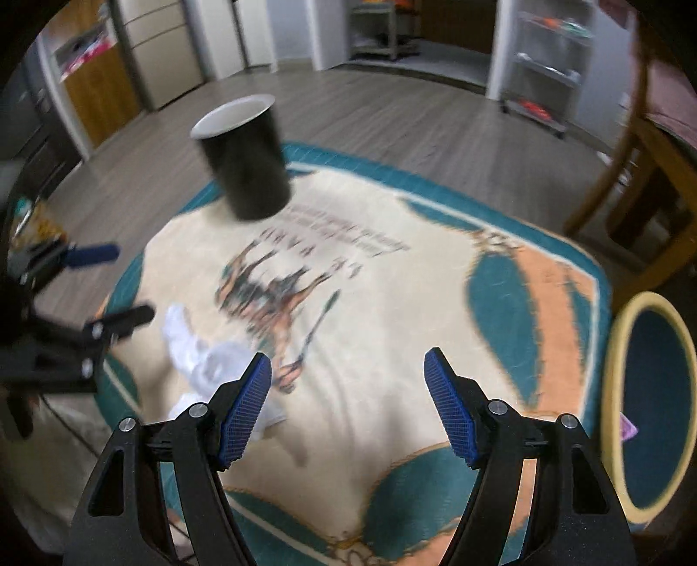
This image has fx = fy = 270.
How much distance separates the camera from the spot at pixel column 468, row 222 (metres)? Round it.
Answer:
0.25
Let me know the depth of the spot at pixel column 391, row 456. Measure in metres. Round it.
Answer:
0.15
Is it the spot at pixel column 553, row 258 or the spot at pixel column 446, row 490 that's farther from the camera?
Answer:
spot at pixel column 553, row 258
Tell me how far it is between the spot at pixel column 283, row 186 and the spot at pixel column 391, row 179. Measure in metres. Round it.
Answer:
0.12
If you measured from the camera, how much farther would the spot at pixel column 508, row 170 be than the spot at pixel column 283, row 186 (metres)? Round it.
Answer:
0.41
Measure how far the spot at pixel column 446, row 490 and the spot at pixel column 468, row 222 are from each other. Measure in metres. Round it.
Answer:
0.24
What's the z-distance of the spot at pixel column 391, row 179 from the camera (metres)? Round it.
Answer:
0.28
